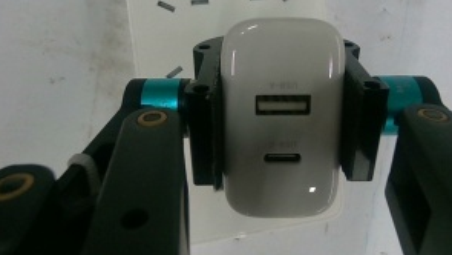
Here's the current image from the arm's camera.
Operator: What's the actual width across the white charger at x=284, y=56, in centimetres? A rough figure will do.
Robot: My estimate is 3 cm.
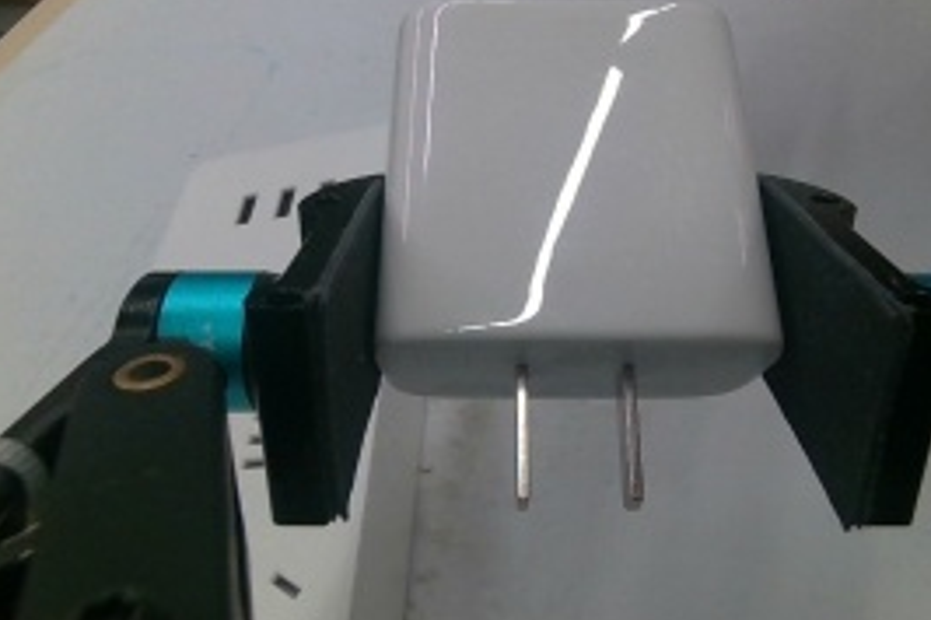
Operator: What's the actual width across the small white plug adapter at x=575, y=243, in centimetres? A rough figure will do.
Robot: My estimate is 5 cm.
